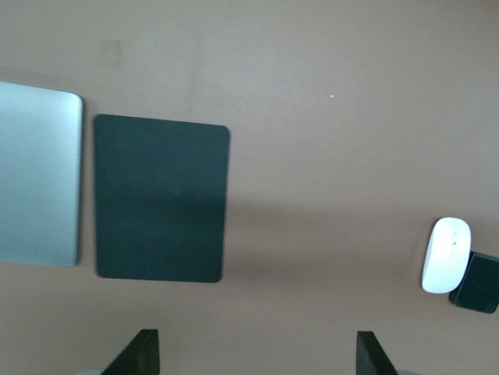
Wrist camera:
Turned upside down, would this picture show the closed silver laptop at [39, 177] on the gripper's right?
yes

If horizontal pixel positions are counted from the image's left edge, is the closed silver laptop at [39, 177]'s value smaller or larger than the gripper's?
smaller

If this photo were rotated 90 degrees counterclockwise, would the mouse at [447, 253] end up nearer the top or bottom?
top

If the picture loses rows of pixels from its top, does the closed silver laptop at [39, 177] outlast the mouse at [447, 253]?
no

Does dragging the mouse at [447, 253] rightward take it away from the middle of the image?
yes

